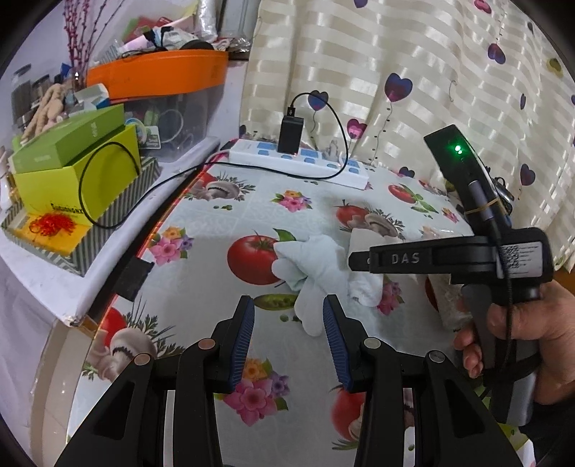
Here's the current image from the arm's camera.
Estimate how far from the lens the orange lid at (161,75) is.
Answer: Roughly 223 mm from the viewpoint.
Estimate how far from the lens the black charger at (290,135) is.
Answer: Roughly 350 mm from the viewpoint.
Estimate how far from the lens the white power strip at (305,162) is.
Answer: Roughly 366 mm from the viewpoint.
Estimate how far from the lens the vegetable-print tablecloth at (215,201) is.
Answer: Roughly 289 mm from the viewpoint.
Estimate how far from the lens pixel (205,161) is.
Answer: Roughly 416 mm from the viewpoint.
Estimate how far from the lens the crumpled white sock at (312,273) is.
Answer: Roughly 187 mm from the viewpoint.
